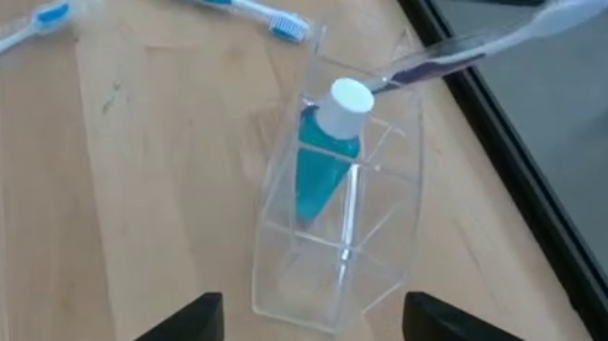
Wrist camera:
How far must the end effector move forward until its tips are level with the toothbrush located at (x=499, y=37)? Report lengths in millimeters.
159 mm
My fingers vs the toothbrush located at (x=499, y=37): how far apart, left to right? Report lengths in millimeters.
right 106 mm
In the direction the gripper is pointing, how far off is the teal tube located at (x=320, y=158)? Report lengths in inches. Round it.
6 in
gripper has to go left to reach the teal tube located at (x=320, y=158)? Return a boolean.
false
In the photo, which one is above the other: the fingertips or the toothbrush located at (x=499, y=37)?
the toothbrush located at (x=499, y=37)
